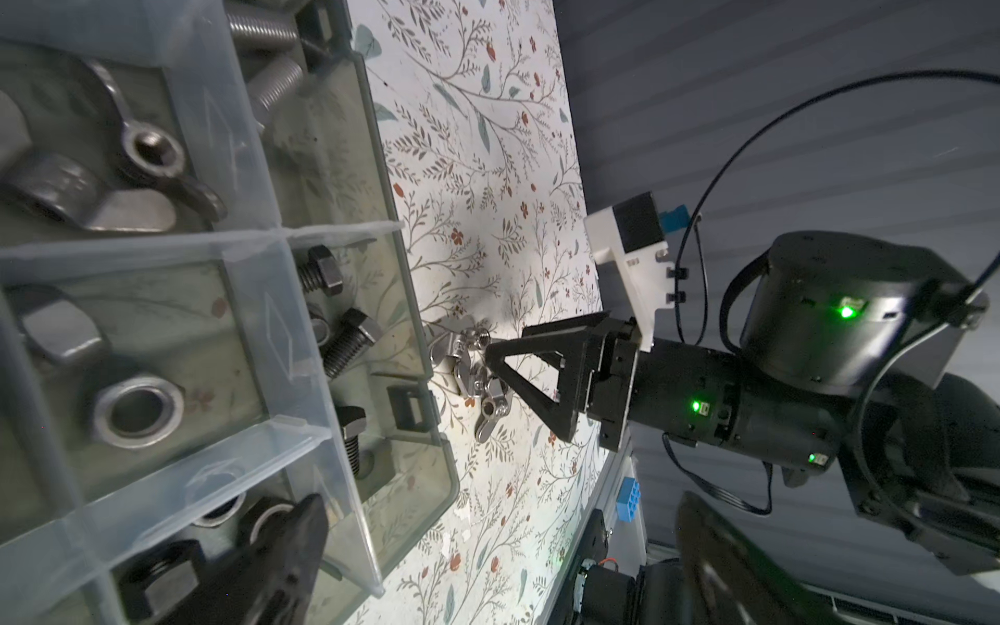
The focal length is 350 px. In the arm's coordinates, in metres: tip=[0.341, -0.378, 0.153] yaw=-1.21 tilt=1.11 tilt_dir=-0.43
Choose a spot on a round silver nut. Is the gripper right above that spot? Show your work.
Round silver nut: at (138, 414)
Spot straight below the gripper: (329, 479)
Error right in the image ≈ -0.049 m
Error up in the image ≈ 0.024 m
Image right, in the arm's axes = (cos(yaw), sin(yaw)) = (cos(-1.21), sin(-1.21)) = (0.353, -0.936)
Image up, in the arm's axes = (-sin(yaw), cos(yaw)) = (0.936, 0.353)
Move = error right × image right + error up × image up = -0.049 × (0.353, -0.936) + 0.024 × (0.936, 0.353) = (0.005, 0.054) m
Target = tip + move = (0.341, -0.378) + (0.005, 0.054) = (0.346, -0.324) m
Length of the move = √(0.005² + 0.054²) = 0.054 m
Lined up (within 0.02 m)? 0.054 ≥ 0.02, so no
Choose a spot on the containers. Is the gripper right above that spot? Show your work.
Containers: at (302, 302)
Spot straight below the gripper: (329, 479)
Error right in the image ≈ -0.021 m
Error up in the image ≈ 0.061 m
Image right, in the arm's axes = (cos(yaw), sin(yaw)) = (cos(-1.21), sin(-1.21)) = (0.353, -0.936)
Image up, in the arm's axes = (-sin(yaw), cos(yaw)) = (0.936, 0.353)
Move = error right × image right + error up × image up = -0.021 × (0.353, -0.936) + 0.061 × (0.936, 0.353) = (0.050, 0.041) m
Target = tip + move = (0.341, -0.378) + (0.050, 0.041) = (0.391, -0.337) m
Length of the move = √(0.050² + 0.041²) = 0.065 m
Lined up (within 0.02 m)? 0.065 ≥ 0.02, so no
